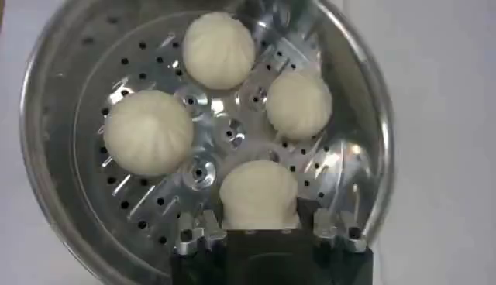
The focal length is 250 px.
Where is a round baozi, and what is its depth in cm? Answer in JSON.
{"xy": [149, 123], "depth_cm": 19.3}
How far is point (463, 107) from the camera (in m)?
0.44
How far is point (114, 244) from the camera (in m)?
0.20
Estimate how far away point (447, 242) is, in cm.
37.0
